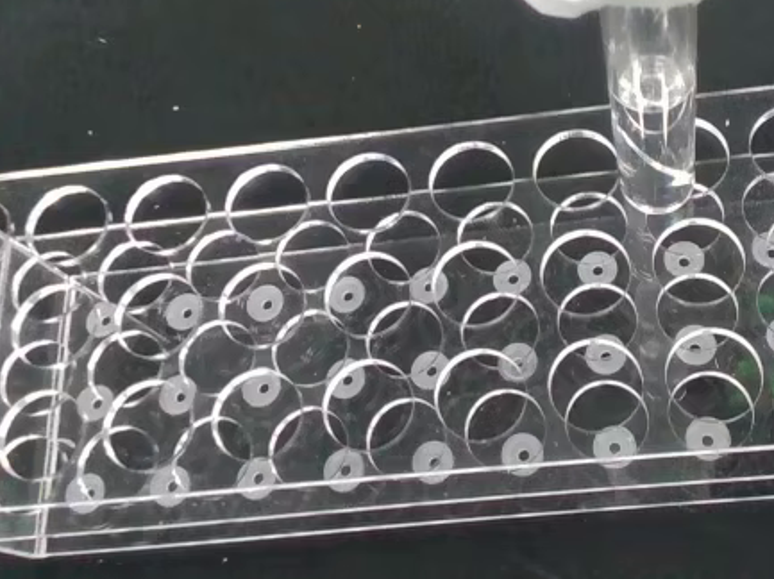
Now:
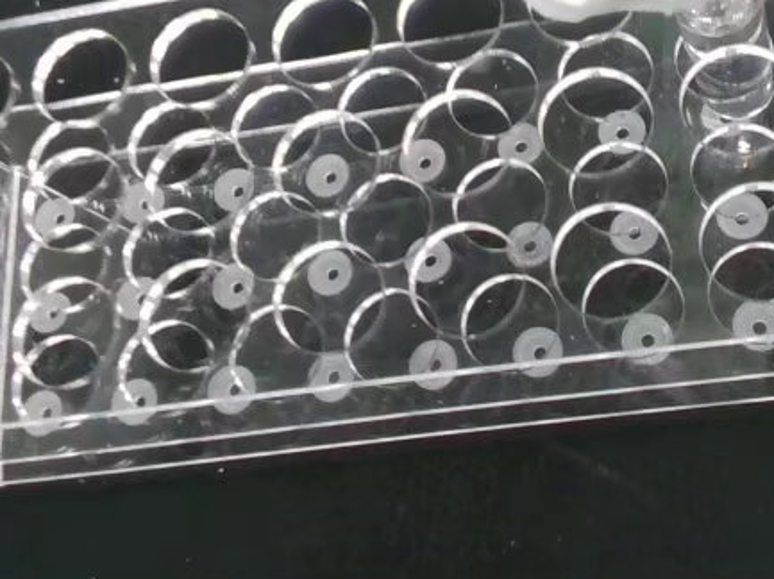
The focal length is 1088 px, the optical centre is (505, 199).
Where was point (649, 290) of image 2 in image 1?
[618, 406]
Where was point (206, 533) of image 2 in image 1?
out of view
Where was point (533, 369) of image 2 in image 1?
[518, 470]
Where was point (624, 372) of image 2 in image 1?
[594, 475]
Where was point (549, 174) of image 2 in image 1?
[541, 308]
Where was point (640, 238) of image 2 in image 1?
[611, 361]
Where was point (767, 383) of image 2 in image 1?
[713, 488]
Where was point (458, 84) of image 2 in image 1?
[462, 223]
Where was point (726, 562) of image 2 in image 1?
out of view
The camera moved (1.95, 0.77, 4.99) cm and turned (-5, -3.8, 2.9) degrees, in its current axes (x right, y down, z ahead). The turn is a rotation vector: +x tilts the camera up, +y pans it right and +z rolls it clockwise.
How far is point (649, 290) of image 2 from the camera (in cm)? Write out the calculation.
In image 1: (618, 406)
Lens distortion: small
Corrected for the turn = (618, 406) rotated by (5, 3.8, -2.9) degrees = (698, 303)
Disparity in x = 698 - 649 = 49 px
Pixels from centre = 698 - 505 = 193 px
Depth = (focal length * move right - pixels from centre * move ahead) / disparity = (1088 * 1.95 - 193 * 4.99) / 49 = (2121.6 - 963.07) / 49 = 1158.53 / 49 = 23.6 cm
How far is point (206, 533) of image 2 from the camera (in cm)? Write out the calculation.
In image 1: out of view, so can't triangulate
Estimated depth ≈ 24.5 cm
